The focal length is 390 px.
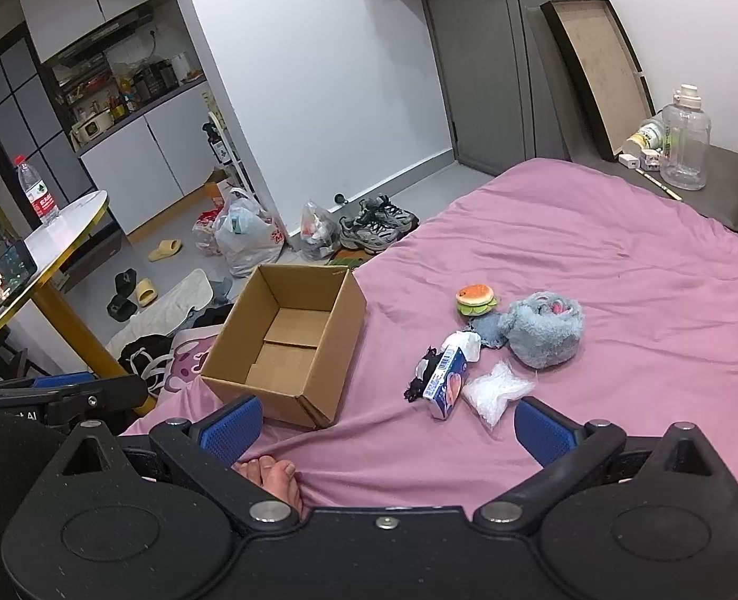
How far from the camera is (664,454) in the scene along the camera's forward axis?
0.062 meters

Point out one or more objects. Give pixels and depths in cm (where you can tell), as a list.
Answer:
- grey-blue fluffy plush [545, 330]: 39.9 cm
- clear plastic bag [494, 391]
- small blue carton [445, 383]: 41.5 cm
- round table [68, 226]: 69.6 cm
- burger plush [475, 298]: 49.9 cm

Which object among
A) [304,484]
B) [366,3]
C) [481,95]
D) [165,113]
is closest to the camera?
[304,484]

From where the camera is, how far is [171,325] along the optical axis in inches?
58.40

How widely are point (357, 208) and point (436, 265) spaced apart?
1.061m

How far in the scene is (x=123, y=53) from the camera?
1.969 meters

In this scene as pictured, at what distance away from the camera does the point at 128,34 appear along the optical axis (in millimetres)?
1891

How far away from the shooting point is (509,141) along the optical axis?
1493 mm

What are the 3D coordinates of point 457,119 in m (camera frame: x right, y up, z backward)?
(0.408, 0.849, -1.683)

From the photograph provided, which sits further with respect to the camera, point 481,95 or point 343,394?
point 481,95

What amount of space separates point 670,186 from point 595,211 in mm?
266

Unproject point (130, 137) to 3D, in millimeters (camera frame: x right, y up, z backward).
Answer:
(-1485, 1002, -1964)

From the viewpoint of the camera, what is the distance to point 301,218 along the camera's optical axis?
1.588m

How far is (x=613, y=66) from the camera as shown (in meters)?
0.765

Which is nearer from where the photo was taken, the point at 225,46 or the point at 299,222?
the point at 225,46

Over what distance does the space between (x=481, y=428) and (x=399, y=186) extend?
4.944 ft

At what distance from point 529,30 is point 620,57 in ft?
1.307

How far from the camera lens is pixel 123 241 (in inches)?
94.90
